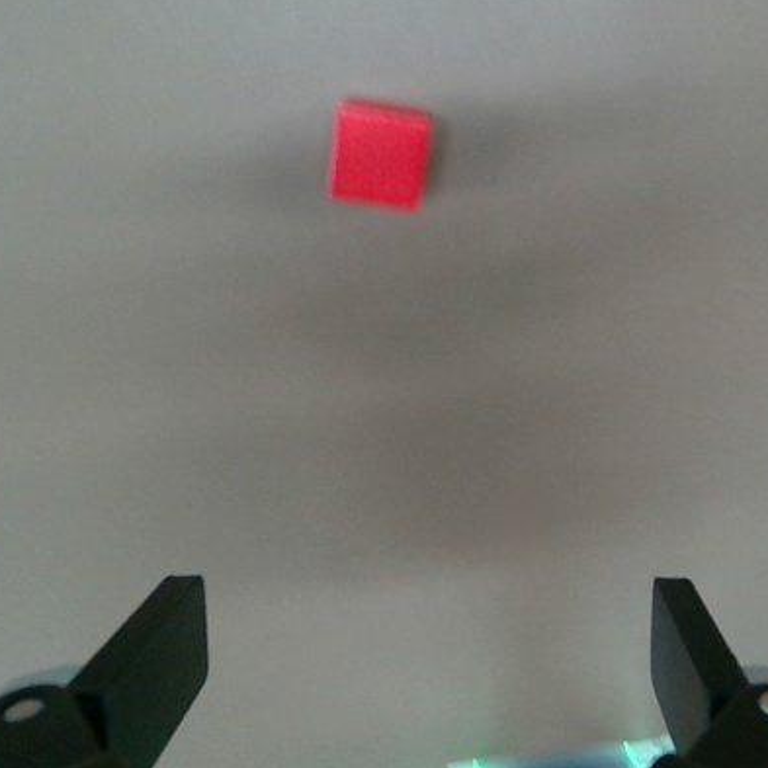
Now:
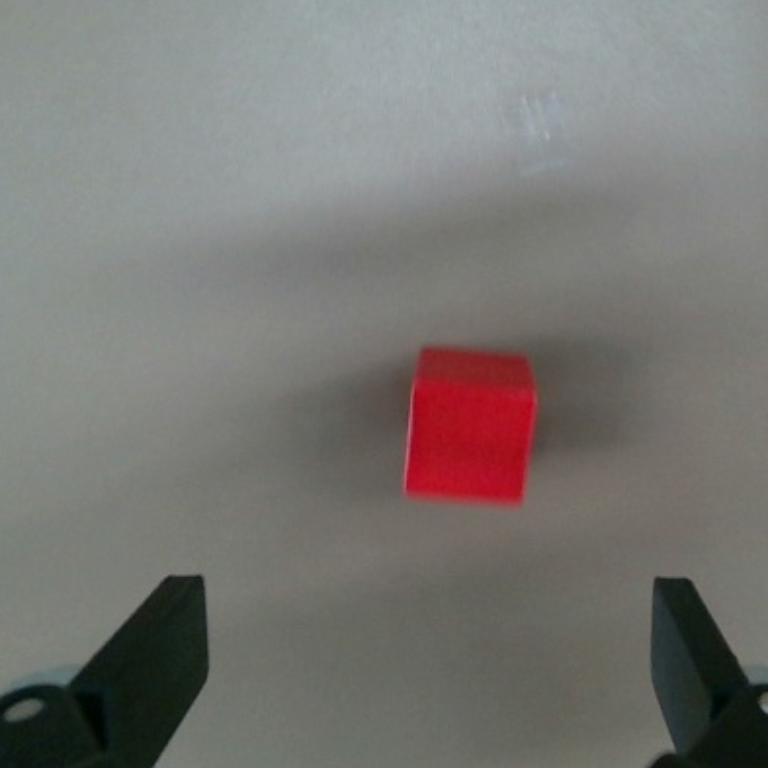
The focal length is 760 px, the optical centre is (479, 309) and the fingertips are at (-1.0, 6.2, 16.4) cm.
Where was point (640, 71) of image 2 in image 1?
out of view
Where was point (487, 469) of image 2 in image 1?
[392, 182]
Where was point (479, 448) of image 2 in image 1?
[386, 168]
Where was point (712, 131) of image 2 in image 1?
out of view
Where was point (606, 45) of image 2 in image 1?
out of view
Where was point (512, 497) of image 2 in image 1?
[411, 203]
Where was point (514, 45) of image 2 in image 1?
out of view
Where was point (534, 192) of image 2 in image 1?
out of view
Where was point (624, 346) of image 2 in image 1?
[508, 104]
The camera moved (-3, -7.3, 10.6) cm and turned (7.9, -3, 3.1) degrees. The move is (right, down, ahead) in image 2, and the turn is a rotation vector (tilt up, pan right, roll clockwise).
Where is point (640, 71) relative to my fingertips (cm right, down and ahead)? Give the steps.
In image 1: out of view, so can't triangulate
Depth by eye: about 31.4 cm
Right of the camera = (x - centre x) * depth / focal length = (640 - 479) * 31.4 / 760 = 6.7 cm
Down from the camera = (y - centre y) * depth / focal length = (71 - 309) * 31.4 / 760 = -9.8 cm
From the fingertips = (right, down, depth) - fingertips = (6.7, -9.8, 31.4) - (-1.0, 6.2, 16.4) = (7.7, -16.0, 15.0) cm
Would the fingertips close on that exact spot? no
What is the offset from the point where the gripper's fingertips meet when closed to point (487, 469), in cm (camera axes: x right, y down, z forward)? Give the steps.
In image 1: (392, 182)
Lens distortion: small
With the camera's turn undone = (392, 182) rotated by (-7.9, 3, -3.1) degrees = (429, 292)
Shift in y = 292 - 469 = -177 px
Pixels from centre = 292 - 309 = -17 px
Depth = (focal length * move down - pixels from centre * move ahead) / shift = (760 * (-7.3) - (-17) * 10.6) / (-177) = (-5548 - (-180.2)) / (-177) = -5367.8 / (-177) = 30.3 cm
Right of the camera = (x - centre x) * depth / focal length = (487 - 479) * 30.3 / 760 = 0.3 cm
Down from the camera = (y - centre y) * depth / focal length = (469 - 309) * 30.3 / 760 = 6.4 cm
From the fingertips = (right, down, depth) - fingertips = (0.3, 6.4, 30.3) - (-1.0, 6.2, 16.4) = (1.3, 0.2, 13.9) cm
Would the fingertips close on that exact spot? no
